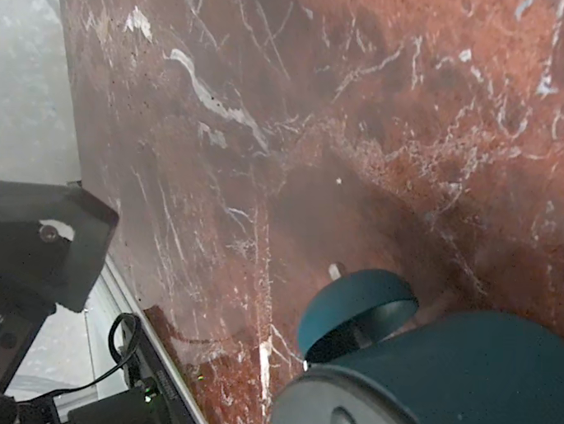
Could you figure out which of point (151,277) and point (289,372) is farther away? point (151,277)
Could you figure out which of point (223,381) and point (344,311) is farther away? point (223,381)
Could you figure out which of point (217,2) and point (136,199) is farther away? point (136,199)
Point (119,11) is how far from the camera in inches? 16.2
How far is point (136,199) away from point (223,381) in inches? 6.3
